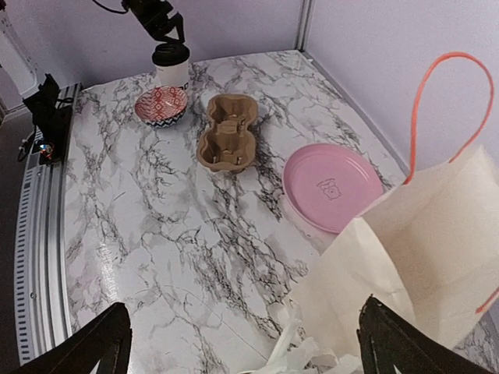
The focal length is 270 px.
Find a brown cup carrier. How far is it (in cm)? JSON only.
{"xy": [228, 146], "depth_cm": 52.7}
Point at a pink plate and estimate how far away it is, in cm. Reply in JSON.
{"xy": [330, 183], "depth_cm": 49.5}
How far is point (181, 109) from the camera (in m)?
0.568
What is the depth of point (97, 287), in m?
0.366
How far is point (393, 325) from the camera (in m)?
0.070
